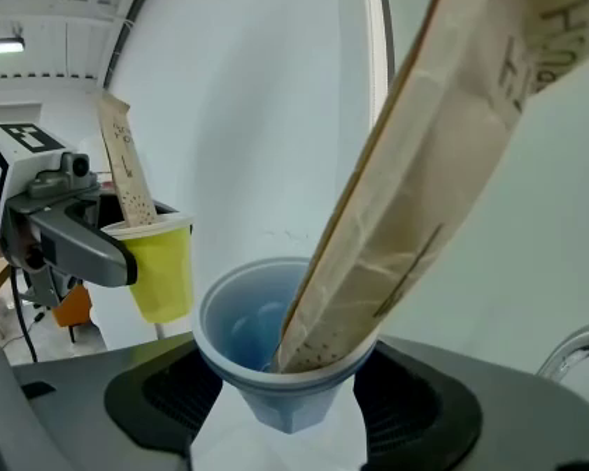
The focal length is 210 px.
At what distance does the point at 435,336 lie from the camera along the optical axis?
337mm

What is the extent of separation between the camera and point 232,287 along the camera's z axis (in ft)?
0.315

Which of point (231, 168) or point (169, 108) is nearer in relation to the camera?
point (231, 168)

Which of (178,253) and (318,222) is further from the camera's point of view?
(318,222)

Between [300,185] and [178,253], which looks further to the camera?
[300,185]

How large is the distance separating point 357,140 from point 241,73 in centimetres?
28.6

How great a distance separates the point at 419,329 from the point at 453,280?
11.8cm

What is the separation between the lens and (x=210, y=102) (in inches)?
16.81

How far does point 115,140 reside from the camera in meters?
0.136

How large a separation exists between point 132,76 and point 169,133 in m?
1.129

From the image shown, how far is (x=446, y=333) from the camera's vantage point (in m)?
0.323

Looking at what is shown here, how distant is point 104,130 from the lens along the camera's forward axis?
4.99 inches

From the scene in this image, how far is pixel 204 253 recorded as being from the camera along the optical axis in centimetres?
51.4

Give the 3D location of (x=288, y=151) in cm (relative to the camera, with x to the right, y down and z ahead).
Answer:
(-0.8, -12.6, 30.2)

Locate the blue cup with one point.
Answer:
(267, 340)

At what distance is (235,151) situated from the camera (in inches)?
15.13

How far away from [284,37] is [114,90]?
112.58 inches

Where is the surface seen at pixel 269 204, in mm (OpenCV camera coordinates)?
(-42, -51, 345)
